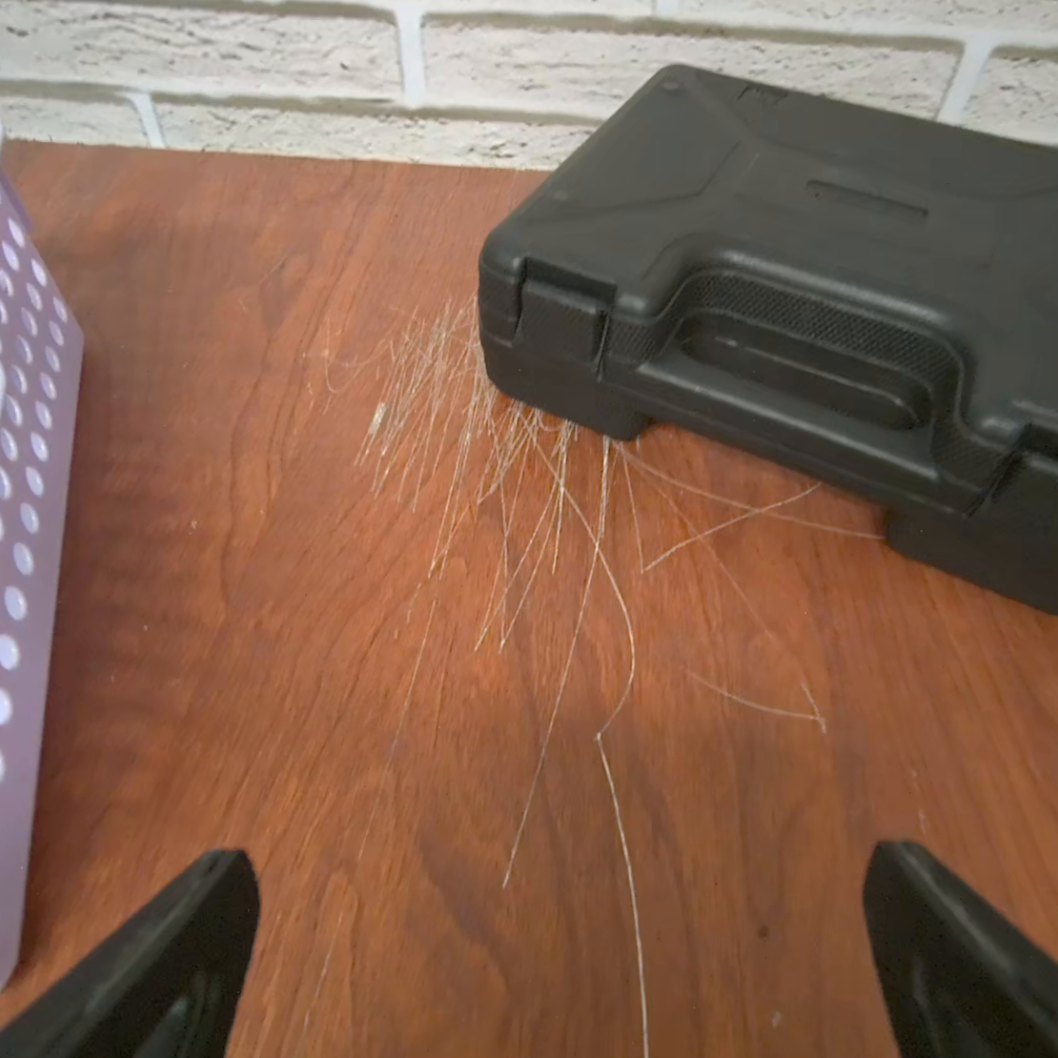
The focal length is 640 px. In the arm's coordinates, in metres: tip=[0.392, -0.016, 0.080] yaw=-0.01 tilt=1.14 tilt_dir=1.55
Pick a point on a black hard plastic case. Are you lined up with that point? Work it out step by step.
Black hard plastic case: pixel (870, 336)
Where the gripper would land if lowered vertically: (564, 952)
Gap right in the picture ≈ 0.093 m
Gap up in the picture ≈ 0.147 m
Picture right, in the arm's axes = (cos(yaw), sin(yaw)) = (cos(-0.01), sin(-0.01)) = (1.000, -0.010)
Picture up, in the arm's axes = (-sin(yaw), cos(yaw)) = (0.010, 1.000)
Move = gap right × picture right + gap up × picture up = 0.093 × (1.000, -0.010) + 0.147 × (0.010, 1.000) = (0.094, 0.146) m
Goal = tip + move = (0.392, -0.016) + (0.094, 0.146) = (0.486, 0.130) m
Distance to move = √(0.094² + 0.146²) = 0.174 m
Lined up (within 0.02 m)? 0.174 ≥ 0.02, so no
